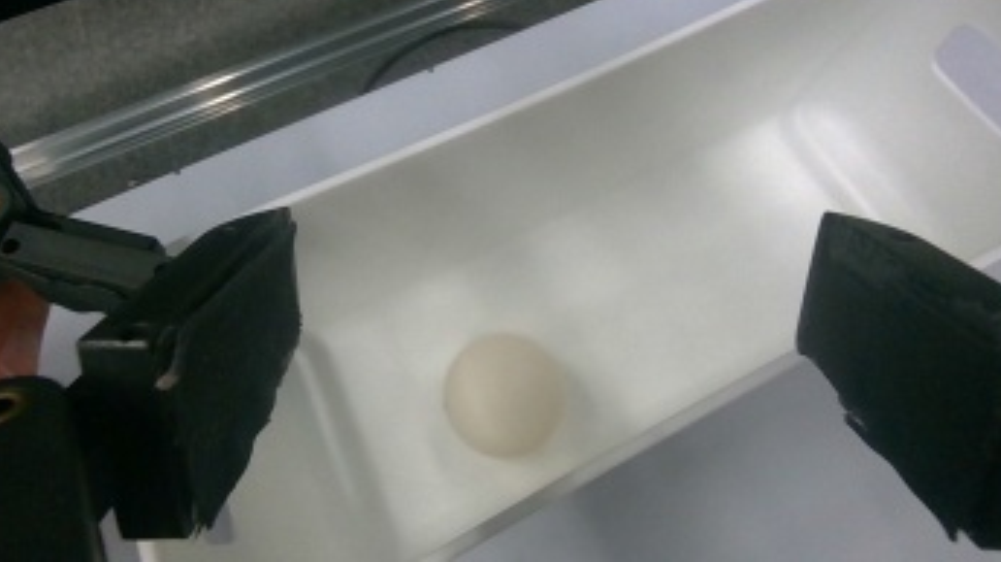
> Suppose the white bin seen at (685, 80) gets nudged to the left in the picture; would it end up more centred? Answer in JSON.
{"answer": "yes"}
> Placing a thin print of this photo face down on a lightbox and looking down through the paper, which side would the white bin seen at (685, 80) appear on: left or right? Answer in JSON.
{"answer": "left"}
